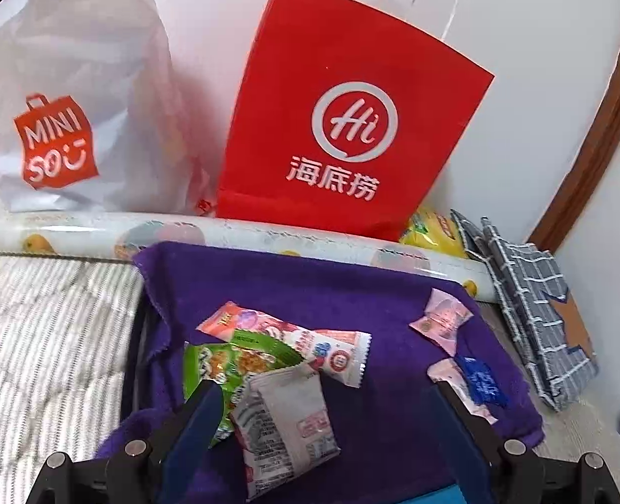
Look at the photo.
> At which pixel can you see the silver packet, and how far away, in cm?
x=288, y=426, 14 centimetres
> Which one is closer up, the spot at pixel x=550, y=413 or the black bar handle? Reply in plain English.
I don't see any black bar handle in this image.
